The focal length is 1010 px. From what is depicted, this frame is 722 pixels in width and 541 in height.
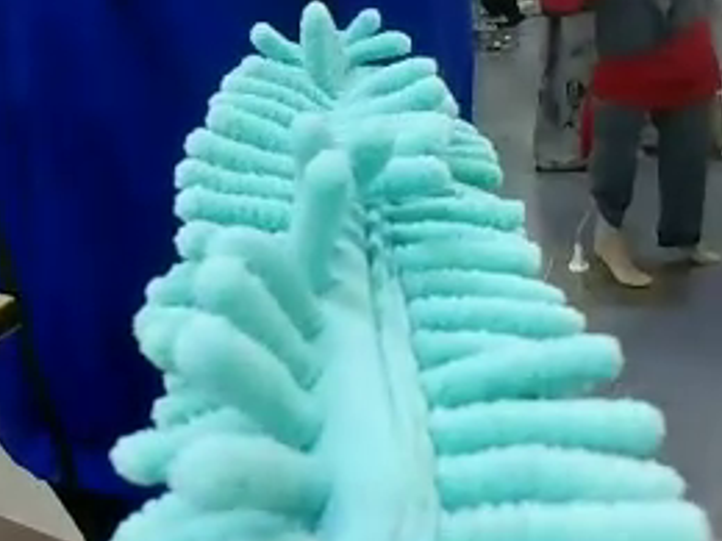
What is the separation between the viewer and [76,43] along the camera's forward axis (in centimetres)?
56.2

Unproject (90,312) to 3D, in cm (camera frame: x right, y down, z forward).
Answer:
(-17.6, 2.7, 63.7)

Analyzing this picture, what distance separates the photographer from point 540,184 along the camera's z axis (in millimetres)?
3113

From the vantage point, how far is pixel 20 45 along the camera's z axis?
568 millimetres

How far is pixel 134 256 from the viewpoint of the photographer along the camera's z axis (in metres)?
0.618

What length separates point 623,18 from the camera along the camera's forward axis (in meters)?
2.140

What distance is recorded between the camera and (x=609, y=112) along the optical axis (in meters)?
2.246

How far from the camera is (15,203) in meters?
0.619

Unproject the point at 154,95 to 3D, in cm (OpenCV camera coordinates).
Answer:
(-12.1, -10.2, 57.2)

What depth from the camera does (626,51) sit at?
7.145 feet

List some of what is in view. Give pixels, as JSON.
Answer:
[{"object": "duster", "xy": [373, 467]}]
